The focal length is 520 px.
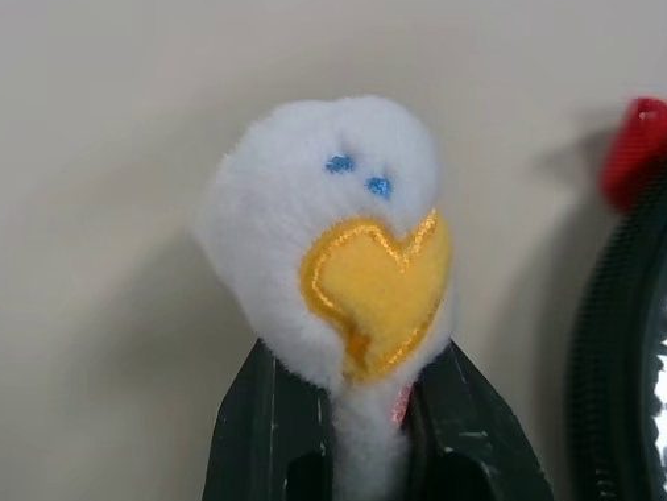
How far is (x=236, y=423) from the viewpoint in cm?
6.3

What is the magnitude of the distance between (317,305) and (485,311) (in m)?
0.06

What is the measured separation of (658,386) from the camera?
0.10 metres

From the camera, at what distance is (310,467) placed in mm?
59

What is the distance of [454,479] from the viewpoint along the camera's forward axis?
6.2cm

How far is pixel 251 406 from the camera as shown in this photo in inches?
2.55

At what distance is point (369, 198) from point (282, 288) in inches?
0.68

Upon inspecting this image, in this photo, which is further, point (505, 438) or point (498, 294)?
point (498, 294)

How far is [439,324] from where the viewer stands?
74 mm

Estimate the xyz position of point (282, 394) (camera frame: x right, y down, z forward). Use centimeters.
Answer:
(-0.6, 1.8, 6.6)

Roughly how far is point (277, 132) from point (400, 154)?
18 millimetres

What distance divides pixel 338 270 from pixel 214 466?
0.03 meters

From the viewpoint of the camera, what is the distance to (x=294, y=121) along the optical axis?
0.255 feet

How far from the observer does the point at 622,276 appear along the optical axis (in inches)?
4.24

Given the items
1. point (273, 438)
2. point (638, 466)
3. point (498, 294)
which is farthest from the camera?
point (498, 294)

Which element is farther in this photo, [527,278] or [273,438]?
[527,278]

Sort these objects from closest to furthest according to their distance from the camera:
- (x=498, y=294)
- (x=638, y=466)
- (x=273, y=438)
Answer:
(x=273, y=438)
(x=638, y=466)
(x=498, y=294)

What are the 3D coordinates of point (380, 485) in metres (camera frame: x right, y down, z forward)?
(0.006, 0.032, 0.069)

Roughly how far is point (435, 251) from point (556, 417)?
5.7 cm

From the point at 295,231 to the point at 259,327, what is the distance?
0.01 meters

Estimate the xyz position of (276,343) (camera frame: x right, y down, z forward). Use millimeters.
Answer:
(-8, 13, 69)

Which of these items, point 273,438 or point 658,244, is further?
point 658,244

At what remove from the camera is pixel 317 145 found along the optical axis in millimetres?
75
